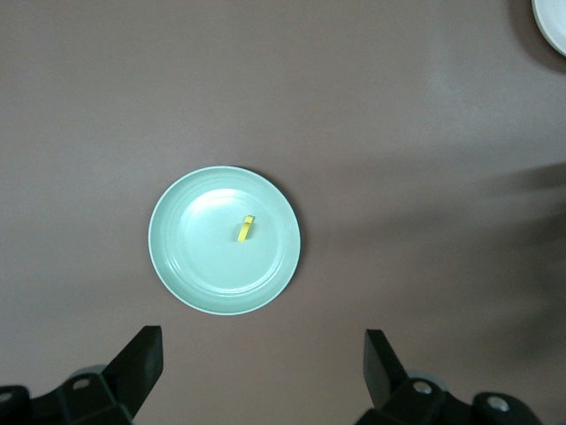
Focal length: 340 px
- Looking at this photo, what's the depth of the point at (172, 204), in cm?
- approximately 45 cm
- For the log: distance between the point at (44, 303) and the point at (179, 129), in cm?
- approximately 32 cm
- Distance between the point at (302, 49) and the point at (302, 217) please
I need it in cm.
- approximately 22 cm
- What distance is the point at (302, 49) from the camera at, in cm?
- approximately 44 cm
- Give the 3D distance separating the point at (484, 120) and the point at (172, 204). I need it in cm.
- approximately 42 cm
- Distance of the point at (302, 217) from the lens, in cm?
- approximately 47 cm
- Less than 100 cm from the camera: is that where the point at (44, 303) is?
- yep
- Let me know the depth of the point at (179, 129). I need it in cm.
- approximately 45 cm
